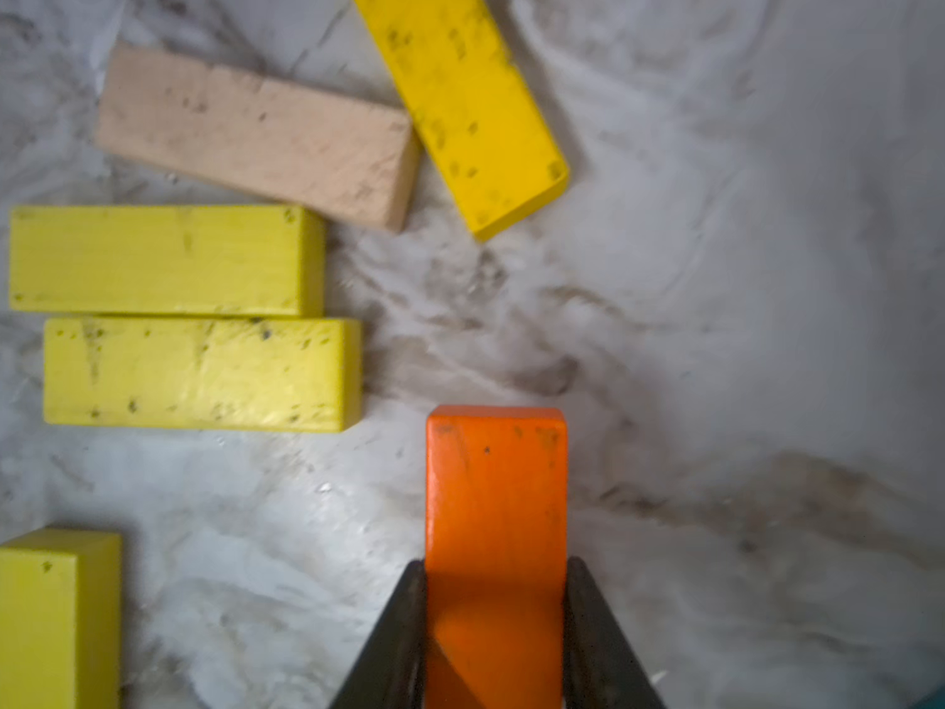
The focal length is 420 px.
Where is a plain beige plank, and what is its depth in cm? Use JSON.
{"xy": [268, 137], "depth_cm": 11.9}
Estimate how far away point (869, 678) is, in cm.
12.0
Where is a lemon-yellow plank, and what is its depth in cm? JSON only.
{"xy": [163, 372], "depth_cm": 12.1}
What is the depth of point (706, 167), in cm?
12.2
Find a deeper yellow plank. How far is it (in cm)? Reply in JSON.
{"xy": [477, 119], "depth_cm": 11.3}
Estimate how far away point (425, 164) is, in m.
0.13
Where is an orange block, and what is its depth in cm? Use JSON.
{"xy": [494, 451], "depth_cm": 8.5}
